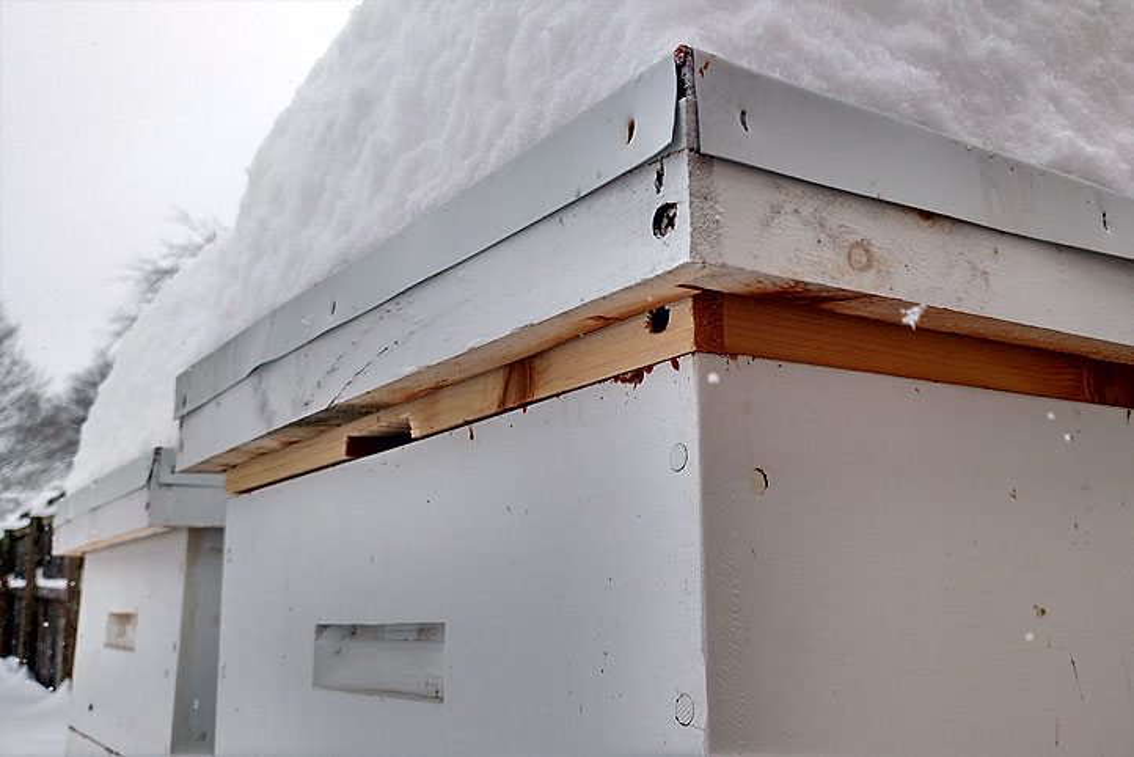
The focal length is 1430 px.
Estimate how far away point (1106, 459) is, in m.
0.938
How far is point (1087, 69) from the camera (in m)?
0.973
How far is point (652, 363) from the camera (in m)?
0.786
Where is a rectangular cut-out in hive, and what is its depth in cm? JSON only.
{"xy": [382, 660], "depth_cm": 105.8}
